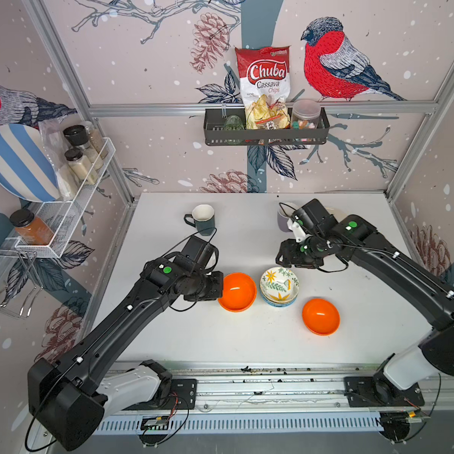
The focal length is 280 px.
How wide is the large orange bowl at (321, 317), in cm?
11.9
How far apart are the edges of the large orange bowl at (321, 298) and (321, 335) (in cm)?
10.5
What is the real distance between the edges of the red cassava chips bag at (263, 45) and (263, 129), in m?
0.24
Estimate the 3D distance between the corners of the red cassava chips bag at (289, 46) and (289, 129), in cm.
24.1
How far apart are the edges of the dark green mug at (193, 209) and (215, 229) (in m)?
0.12
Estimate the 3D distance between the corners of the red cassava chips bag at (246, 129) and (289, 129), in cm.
14.6
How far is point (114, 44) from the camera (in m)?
0.81
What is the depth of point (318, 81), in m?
0.92
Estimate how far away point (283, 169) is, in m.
1.21
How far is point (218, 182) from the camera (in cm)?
123.1
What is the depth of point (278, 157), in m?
1.17
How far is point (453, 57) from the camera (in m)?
0.85
